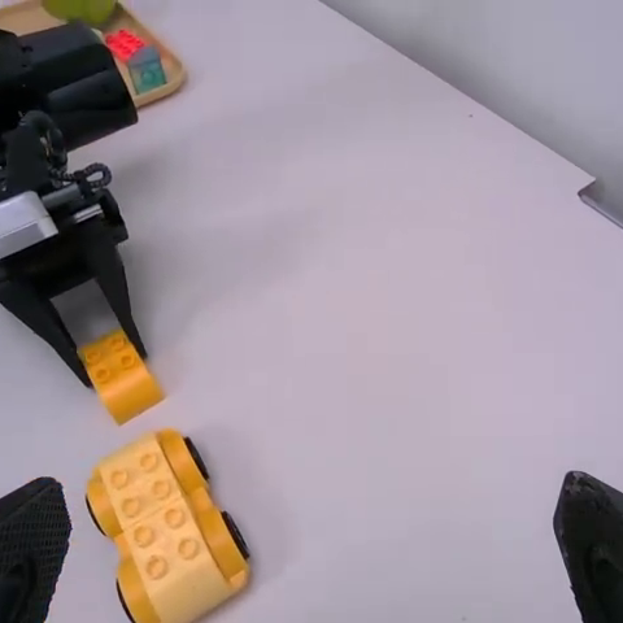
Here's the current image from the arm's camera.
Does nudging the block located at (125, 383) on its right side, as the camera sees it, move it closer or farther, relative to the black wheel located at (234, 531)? Farther.
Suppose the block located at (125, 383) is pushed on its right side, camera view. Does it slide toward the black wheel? No.
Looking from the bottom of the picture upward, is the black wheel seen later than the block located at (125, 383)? No.
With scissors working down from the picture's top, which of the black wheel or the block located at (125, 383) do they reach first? The block.
